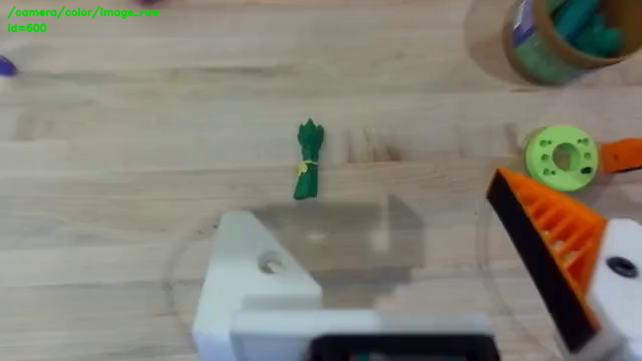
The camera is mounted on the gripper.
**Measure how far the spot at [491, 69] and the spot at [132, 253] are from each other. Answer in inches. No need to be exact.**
22 in or so.

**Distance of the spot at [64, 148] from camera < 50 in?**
Yes

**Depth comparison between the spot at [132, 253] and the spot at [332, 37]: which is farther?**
Farther: the spot at [332, 37]

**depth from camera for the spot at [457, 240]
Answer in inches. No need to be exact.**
The depth is 19 in.

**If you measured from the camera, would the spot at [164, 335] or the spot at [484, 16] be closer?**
The spot at [164, 335] sits closer.

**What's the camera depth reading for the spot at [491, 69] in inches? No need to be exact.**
The camera is 21 in from the spot at [491, 69].

